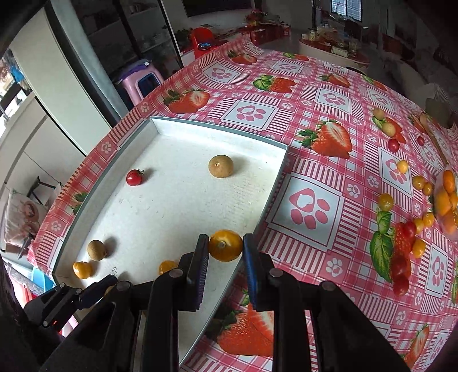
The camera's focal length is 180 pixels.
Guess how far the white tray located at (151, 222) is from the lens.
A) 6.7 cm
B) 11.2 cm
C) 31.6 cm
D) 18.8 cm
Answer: D
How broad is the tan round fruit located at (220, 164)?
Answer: 2.8 cm
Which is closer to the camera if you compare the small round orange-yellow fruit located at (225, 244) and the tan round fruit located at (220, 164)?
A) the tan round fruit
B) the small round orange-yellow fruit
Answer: B
